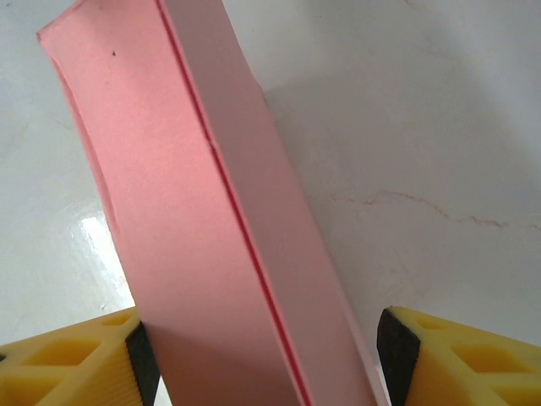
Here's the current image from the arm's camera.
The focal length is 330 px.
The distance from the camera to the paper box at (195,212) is seven centimetres.
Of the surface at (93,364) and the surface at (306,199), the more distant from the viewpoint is the surface at (306,199).
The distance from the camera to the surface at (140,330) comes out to eight centimetres.
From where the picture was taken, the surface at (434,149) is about seventeen centimetres away.
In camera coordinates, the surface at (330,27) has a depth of eighteen centimetres.
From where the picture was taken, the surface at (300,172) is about eighteen centimetres away.
